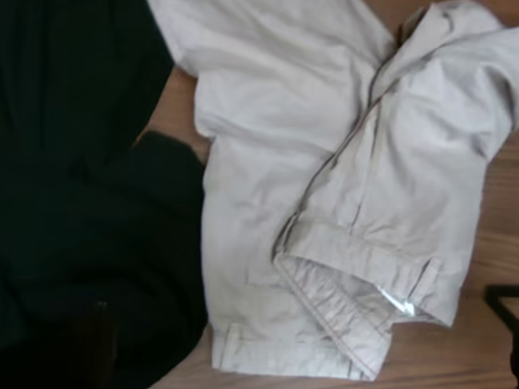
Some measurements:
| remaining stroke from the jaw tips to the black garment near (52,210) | 11in |
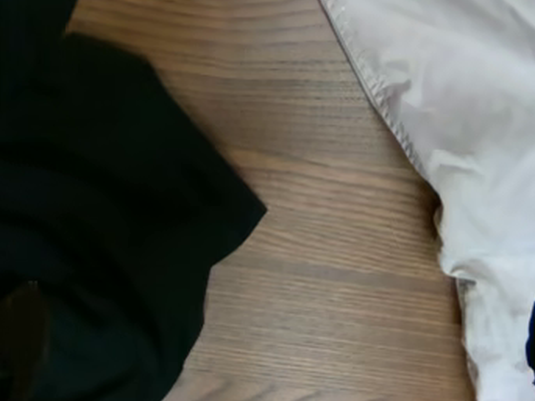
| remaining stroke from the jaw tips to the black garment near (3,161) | 7in |
